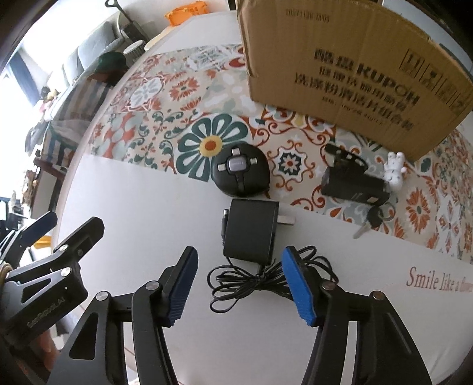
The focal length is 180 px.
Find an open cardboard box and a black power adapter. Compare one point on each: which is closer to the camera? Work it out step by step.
Open cardboard box: pixel (349, 68), depth ≈ 10.0 cm
Black power adapter: pixel (251, 231), depth ≈ 14.5 cm
Comparison: 10.0 < 14.5
Closer: open cardboard box
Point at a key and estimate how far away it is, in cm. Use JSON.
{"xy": [369, 223], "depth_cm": 15.3}
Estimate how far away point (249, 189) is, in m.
0.161
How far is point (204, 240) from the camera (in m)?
0.179
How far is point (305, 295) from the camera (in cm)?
7.2
